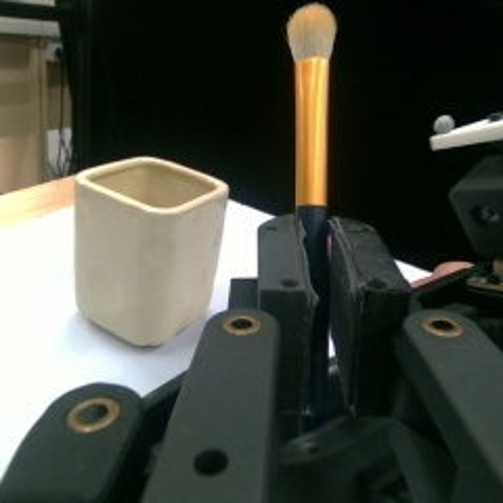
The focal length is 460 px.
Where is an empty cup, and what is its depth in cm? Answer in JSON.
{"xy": [149, 246], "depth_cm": 27.5}
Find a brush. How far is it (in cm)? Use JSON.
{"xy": [309, 116], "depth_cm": 11.0}
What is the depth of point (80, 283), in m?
0.31
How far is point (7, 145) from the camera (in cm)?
181.6
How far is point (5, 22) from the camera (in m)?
1.43
